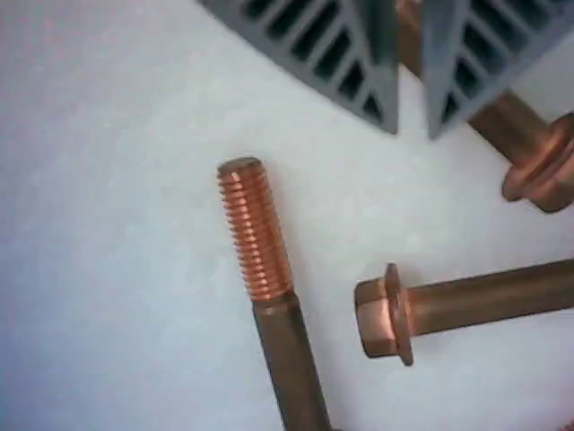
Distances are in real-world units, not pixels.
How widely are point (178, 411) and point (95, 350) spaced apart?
1.66 inches

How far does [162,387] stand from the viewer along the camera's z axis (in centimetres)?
16.8

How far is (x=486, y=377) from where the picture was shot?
169mm

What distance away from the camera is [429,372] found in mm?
170

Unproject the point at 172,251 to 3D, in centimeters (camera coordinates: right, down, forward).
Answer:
(-4.6, 1.8, 18.0)

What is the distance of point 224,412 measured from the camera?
16.7 centimetres

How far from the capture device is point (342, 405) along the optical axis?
6.59 inches

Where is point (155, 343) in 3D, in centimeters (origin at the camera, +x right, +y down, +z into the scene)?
(-5.1, 5.6, 17.1)

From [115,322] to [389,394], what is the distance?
0.386 feet

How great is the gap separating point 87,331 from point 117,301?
16 millimetres

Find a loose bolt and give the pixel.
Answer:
[529, 153]

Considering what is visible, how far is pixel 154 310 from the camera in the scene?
0.572ft

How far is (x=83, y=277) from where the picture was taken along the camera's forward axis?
6.91 inches

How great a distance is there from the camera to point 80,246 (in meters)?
0.178
